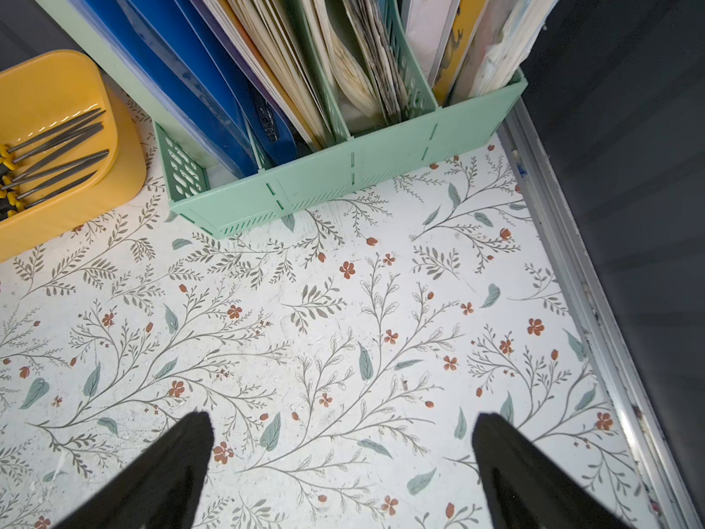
Guess how far the worktop at pixel (x=348, y=320) is from the lens.

319 mm

Report the depth value at the green organiser at pixel (x=348, y=179).

315 mm

From this vantage point, how far off is the surface at (x=611, y=134)?

261 mm

